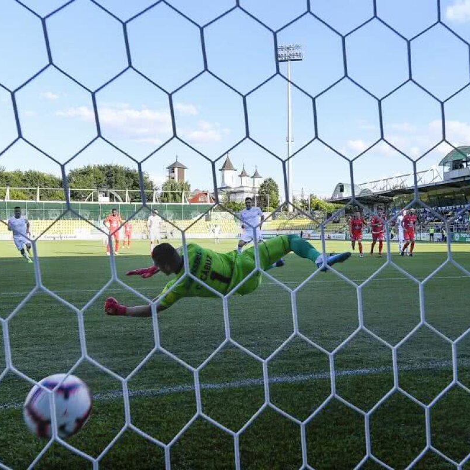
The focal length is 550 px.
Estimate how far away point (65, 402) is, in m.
1.696
